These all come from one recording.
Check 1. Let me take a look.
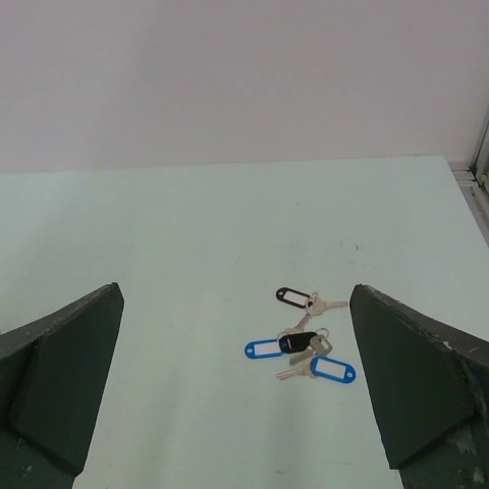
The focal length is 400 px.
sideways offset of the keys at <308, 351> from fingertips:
0.079 m right.
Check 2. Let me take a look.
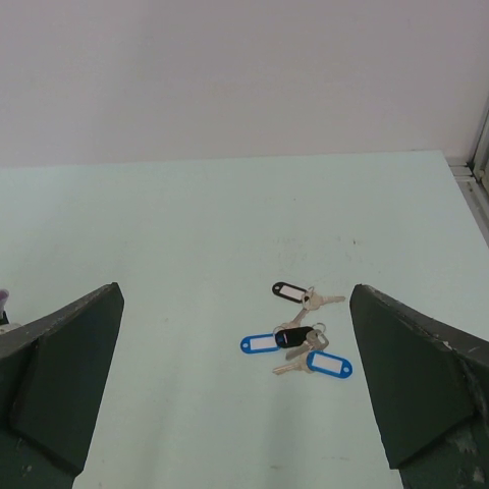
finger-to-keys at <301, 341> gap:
0.321 m.
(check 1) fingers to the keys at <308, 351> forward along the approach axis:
0.110 m.
